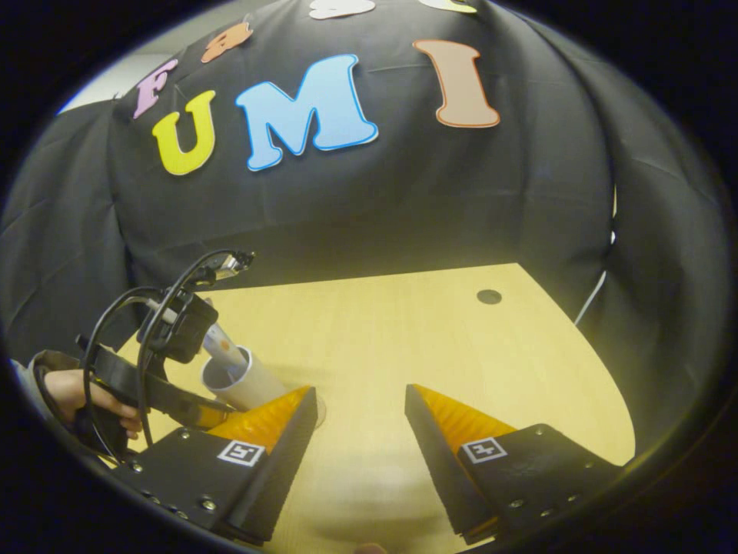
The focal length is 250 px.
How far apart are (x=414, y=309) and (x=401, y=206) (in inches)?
10.14

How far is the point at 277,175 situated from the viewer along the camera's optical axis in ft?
1.76

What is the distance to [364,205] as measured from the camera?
21.29 inches

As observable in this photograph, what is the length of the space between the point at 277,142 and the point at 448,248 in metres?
0.51

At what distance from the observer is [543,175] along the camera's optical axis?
0.41m

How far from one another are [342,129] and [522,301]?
0.56 metres

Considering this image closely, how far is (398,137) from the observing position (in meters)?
0.44

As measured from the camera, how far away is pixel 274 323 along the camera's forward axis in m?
0.51

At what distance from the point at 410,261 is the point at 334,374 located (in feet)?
1.19

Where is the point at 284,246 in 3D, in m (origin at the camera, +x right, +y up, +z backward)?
(-0.229, 0.094, -0.634)

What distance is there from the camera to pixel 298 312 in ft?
1.75

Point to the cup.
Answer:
(238, 381)

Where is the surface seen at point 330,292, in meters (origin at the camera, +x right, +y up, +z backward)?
(-0.095, -0.043, -0.595)

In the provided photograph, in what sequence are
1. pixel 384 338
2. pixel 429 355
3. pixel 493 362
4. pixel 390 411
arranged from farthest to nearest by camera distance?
pixel 384 338
pixel 429 355
pixel 493 362
pixel 390 411

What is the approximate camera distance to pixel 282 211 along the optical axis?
58.2 centimetres

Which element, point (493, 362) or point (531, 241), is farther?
point (531, 241)

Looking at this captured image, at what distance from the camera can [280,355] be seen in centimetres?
40.6

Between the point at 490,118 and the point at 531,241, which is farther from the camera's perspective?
the point at 531,241
